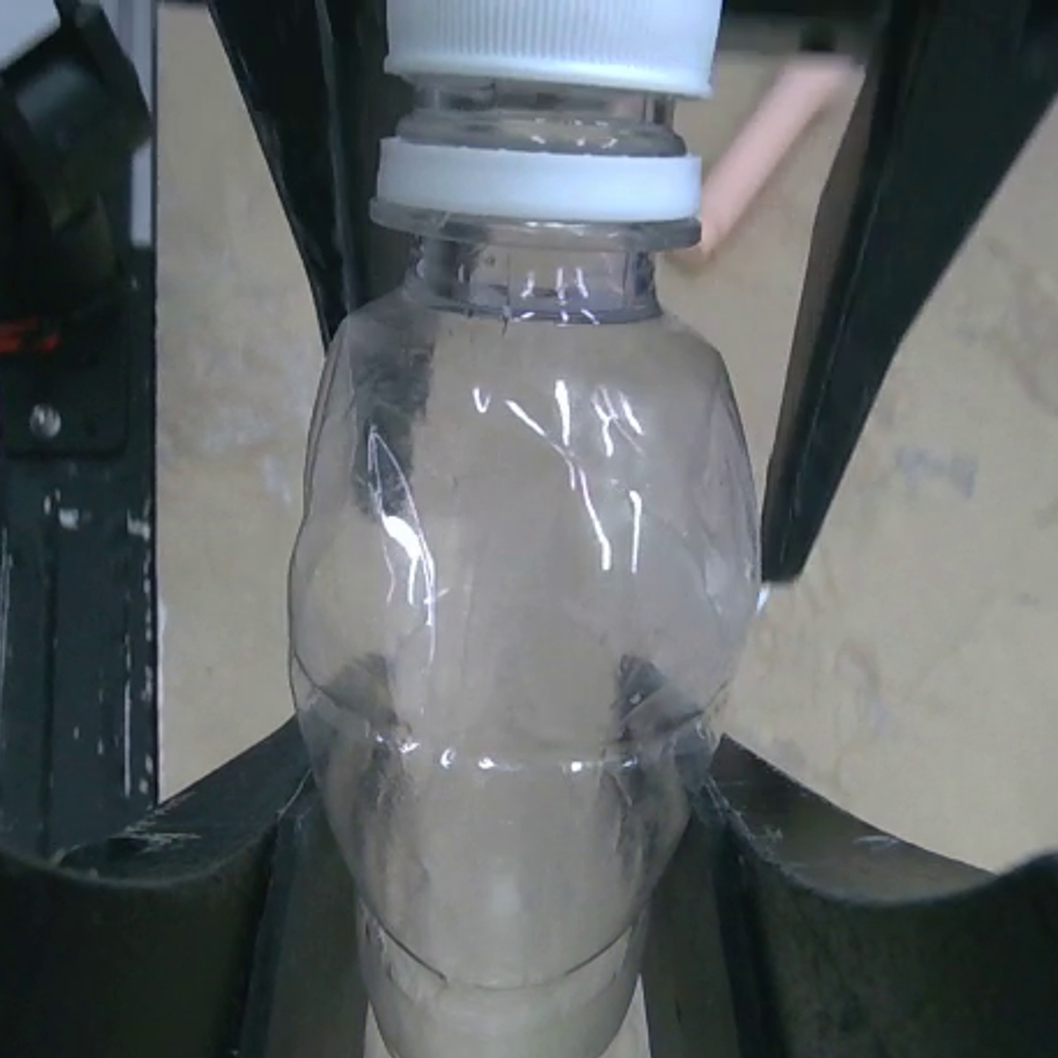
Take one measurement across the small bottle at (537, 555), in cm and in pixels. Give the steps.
Physical size ≈ 4.8 cm
Endpoints: (295, 555), (755, 555)
Size in pixels = 755 - 295 = 460 px
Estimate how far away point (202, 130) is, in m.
0.529
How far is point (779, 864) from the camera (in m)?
0.069
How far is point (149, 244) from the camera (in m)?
0.486
